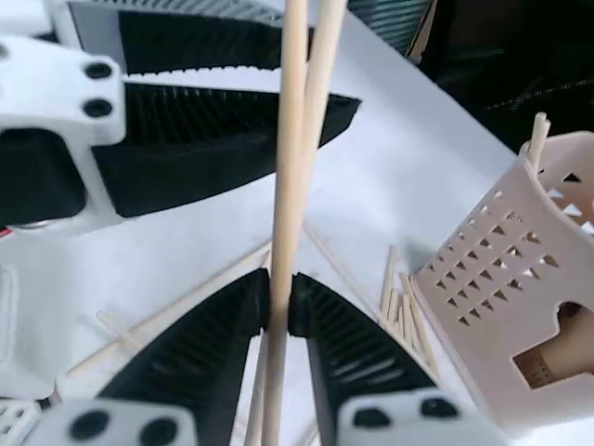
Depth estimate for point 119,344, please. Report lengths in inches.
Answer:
10.9 inches
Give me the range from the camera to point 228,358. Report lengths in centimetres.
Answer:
9.4 centimetres
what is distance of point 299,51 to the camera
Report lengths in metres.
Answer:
0.101 metres
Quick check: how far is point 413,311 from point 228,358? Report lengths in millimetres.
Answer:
264 millimetres
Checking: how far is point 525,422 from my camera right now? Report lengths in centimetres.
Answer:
27.3 centimetres
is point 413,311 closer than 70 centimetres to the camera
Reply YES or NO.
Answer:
YES
